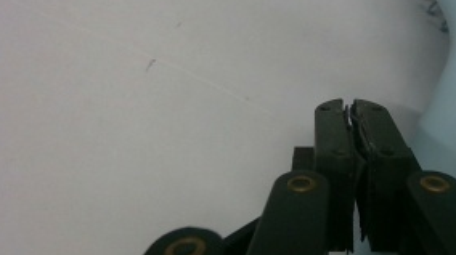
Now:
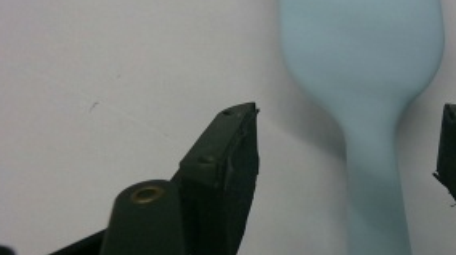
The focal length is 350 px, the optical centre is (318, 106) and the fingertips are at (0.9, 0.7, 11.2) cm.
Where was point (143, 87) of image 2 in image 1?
[212, 37]
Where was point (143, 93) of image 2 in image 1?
[213, 46]
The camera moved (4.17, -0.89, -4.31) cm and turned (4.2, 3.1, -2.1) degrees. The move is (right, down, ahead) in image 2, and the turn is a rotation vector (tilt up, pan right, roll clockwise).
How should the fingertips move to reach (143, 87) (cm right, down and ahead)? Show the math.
In image 1: (212, 37)
Lens distortion: small
Without the rotation = (212, 37) rotated by (-4.2, -3.1, 2.1) degrees = (195, 58)
Disparity in x = 195 − 143 = 52 px
Pixels from centre = 195 − 318 = -123 px
Depth = (focal length × move right − pixels from centre × move ahead) ÷ disparity = (350 × 4.17 − (-123) × (-4.31)) ÷ 52 = (1459.5 − 530.13) ÷ 52 = 929.37 ÷ 52 = 17.9 cm
Right of the camera = (x − centre x) × depth ÷ focal length = (143 − 318) × 17.9 ÷ 350 = -8.9 cm
Down from the camera = (y − centre y) × depth ÷ focal length = (87 − 106) × 17.9 ÷ 350 = -1.0 cm
Offset = (right, down, depth) − fingertips = (-8.9, -1.0, 17.9) − (0.9, 0.7, 11.2) = (-9.8, -1.7, 6.7) cm
Would the fingertips close on that exact spot? no
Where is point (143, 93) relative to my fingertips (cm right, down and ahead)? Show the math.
In image 1: (213, 46)
Lens distortion: small
Without the rotation = (213, 46) rotated by (-4.2, -3.1, 2.1) degrees = (195, 67)
Disparity in x = 195 − 143 = 52 px
Pixels from centre = 195 − 318 = -123 px
Depth = (focal length × move right − pixels from centre × move ahead) ÷ disparity = (350 × 4.17 − (-123) × (-4.31)) ÷ 52 = (1459.5 − 530.13) ÷ 52 = 929.37 ÷ 52 = 17.9 cm
Right of the camera = (x − centre x) × depth ÷ focal length = (143 − 318) × 17.9 ÷ 350 = -8.9 cm
Down from the camera = (y − centre y) × depth ÷ focal length = (93 − 106) × 17.9 ÷ 350 = -0.7 cm
Offset = (right, down, depth) − fingertips = (-8.9, -0.7, 17.9) − (0.9, 0.7, 11.2) = (-9.8, -1.4, 6.7) cm
Would the fingertips close on that exact spot? no
